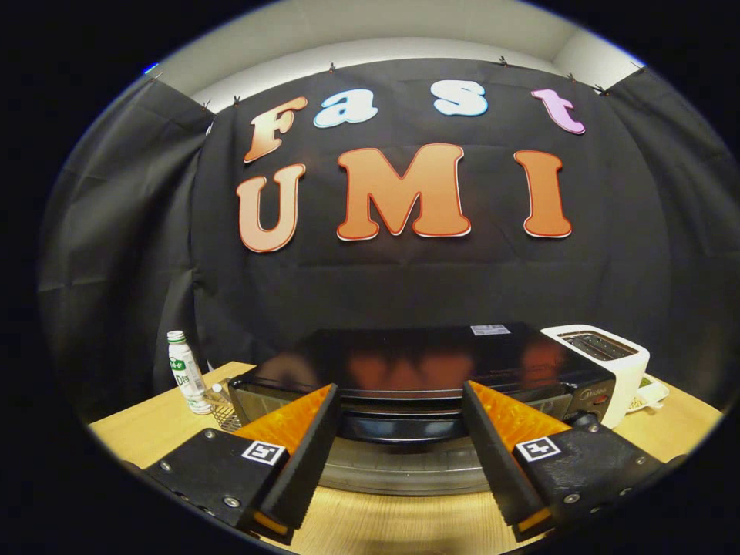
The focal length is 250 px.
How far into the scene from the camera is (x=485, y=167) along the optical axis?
22.26 inches

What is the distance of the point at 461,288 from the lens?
59.0 cm

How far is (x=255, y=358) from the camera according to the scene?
0.75 meters

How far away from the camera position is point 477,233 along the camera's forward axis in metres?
0.58

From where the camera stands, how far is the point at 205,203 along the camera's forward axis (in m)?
0.80

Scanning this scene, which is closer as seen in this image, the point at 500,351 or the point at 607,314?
the point at 500,351

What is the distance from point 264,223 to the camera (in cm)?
73.3

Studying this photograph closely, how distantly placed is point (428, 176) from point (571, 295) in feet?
1.74

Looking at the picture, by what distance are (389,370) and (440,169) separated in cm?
60.1

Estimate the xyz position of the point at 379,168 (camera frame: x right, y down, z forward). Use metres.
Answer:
(0.019, -0.343, 0.634)

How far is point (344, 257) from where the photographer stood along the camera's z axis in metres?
0.66

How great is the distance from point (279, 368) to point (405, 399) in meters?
0.12

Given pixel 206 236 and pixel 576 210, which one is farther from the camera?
pixel 206 236

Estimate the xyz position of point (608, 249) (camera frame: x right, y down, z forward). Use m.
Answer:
(0.674, -0.106, 0.475)

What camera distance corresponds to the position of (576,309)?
0.51 m

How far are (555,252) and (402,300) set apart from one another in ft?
1.42

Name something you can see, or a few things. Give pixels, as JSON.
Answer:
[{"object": "white slot toaster", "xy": [628, 376]}, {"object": "small white dish", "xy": [651, 395]}, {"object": "small wire rack", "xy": [224, 410]}, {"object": "glass door", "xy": [398, 466]}, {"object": "green cap", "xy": [175, 336]}, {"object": "wooden table", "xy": [391, 524]}]

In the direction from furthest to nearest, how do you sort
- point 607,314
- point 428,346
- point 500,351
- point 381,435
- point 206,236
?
point 206,236
point 607,314
point 428,346
point 500,351
point 381,435
